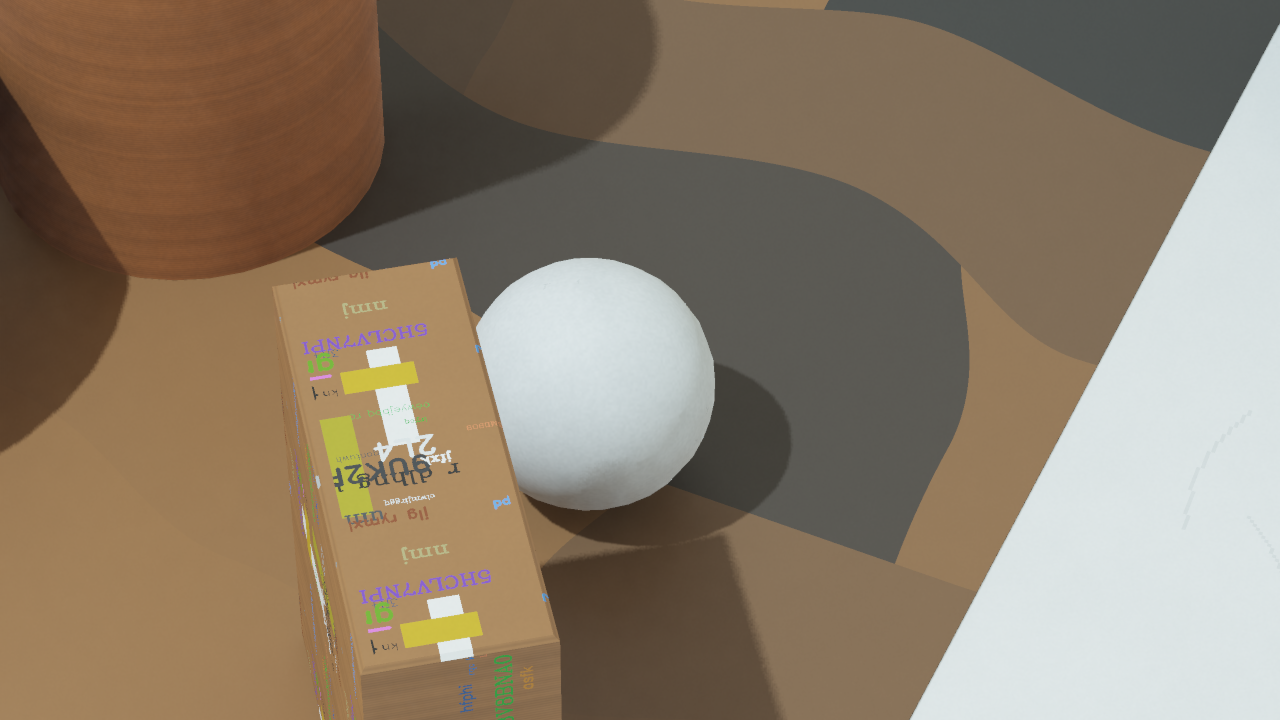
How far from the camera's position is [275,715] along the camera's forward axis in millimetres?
731

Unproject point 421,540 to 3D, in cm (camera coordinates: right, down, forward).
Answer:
(-3.2, 2.6, 64.5)

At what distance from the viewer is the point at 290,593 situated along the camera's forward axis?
749 millimetres

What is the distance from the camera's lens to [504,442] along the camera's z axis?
25.92 inches

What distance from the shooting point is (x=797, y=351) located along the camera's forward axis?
787 millimetres

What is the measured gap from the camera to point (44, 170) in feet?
2.591

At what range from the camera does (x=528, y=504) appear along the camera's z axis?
0.762 m

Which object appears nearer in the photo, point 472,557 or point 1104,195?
point 472,557

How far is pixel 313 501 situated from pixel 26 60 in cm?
14.0

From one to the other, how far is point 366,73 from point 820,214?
0.087 m

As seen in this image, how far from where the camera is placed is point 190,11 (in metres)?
0.752

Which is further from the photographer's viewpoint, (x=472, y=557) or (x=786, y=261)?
(x=786, y=261)

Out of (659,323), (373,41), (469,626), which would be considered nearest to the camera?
(469,626)

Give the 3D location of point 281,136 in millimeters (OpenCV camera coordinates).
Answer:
(-63, -39, 781)

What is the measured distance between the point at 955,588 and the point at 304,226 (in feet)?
0.458

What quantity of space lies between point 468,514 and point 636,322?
0.095m

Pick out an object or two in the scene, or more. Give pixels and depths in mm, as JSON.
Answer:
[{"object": "ball", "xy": [596, 382], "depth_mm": 731}]

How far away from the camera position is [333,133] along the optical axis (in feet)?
2.598
